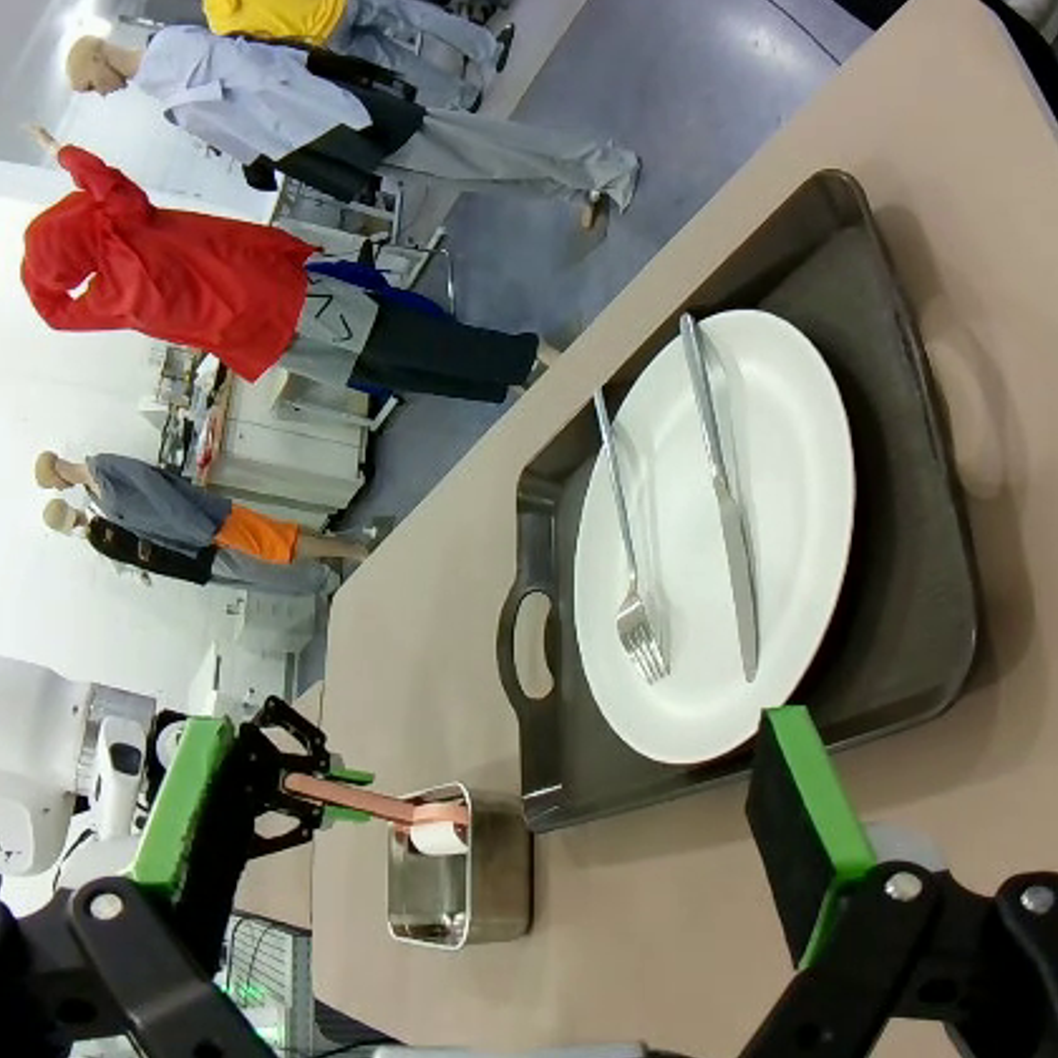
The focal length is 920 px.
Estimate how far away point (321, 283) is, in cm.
264.7
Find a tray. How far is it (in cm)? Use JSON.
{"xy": [893, 666], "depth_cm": 38.0}
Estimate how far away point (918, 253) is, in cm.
41.3
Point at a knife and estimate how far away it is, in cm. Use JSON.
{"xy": [741, 565], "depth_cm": 47.3}
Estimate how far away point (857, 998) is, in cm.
7.6
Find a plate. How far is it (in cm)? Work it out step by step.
Position in the image: (779, 409)
Edge pixels: (677, 761), (752, 311)
Span in the image = sqrt((752 - 677)^2 + (761 - 311)^2) = 456 px
True span: about 25.2 cm
Distance from the camera = focal length * true span / span in the image = 920 * 25.2 / 456 = 50.8 cm
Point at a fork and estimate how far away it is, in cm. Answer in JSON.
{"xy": [633, 628], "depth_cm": 54.4}
